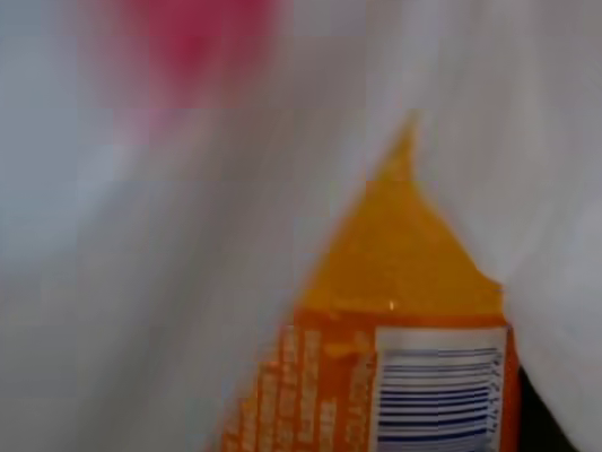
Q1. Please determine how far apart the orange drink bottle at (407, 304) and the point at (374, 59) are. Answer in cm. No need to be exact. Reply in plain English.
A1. The orange drink bottle at (407, 304) and the point at (374, 59) are 6 cm apart.

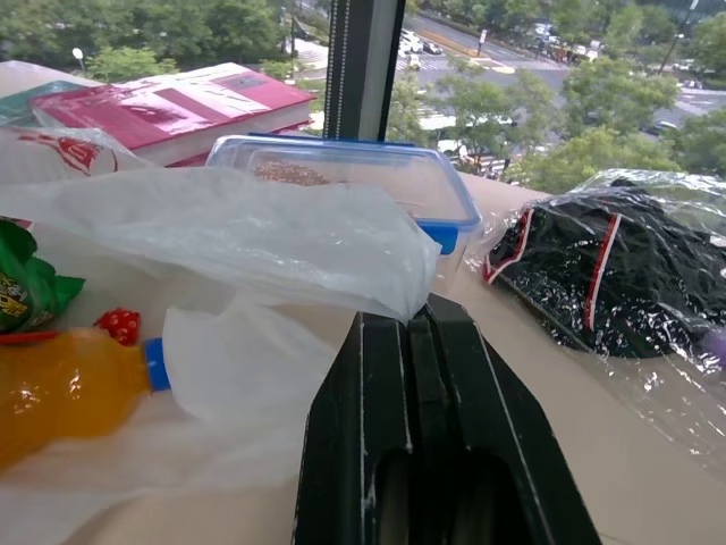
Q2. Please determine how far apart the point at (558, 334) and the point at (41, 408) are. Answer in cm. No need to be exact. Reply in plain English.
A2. The point at (558, 334) and the point at (41, 408) are 30 cm apart.

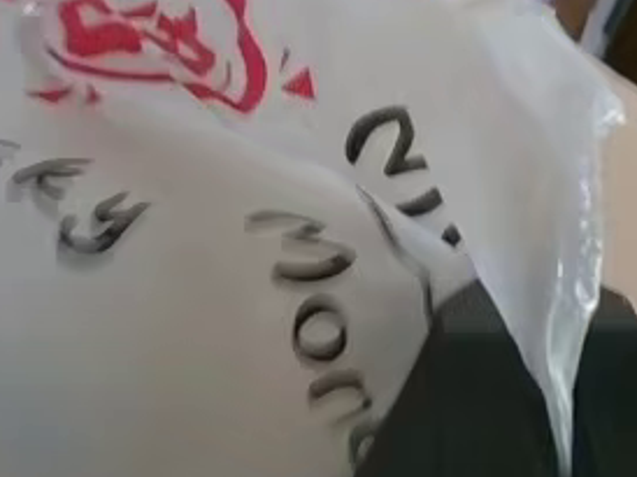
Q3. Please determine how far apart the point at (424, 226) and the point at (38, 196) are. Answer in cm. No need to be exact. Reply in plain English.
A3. The point at (424, 226) and the point at (38, 196) are 5 cm apart.

